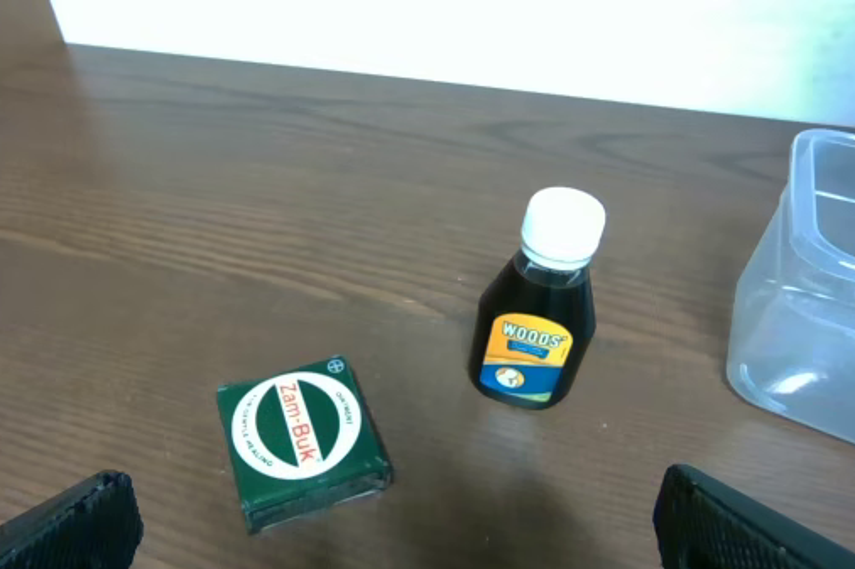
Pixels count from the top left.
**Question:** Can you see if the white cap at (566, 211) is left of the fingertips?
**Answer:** No.

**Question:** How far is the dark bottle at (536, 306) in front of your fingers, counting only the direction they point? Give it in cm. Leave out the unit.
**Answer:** 14.1

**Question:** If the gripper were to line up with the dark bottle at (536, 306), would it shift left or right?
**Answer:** right

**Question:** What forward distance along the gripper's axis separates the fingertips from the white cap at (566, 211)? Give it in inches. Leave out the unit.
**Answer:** 5.5

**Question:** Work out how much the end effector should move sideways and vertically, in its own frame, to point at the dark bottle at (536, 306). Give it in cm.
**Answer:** right by 6.6, down by 3.2

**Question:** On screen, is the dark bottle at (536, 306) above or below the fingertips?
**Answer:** Above.

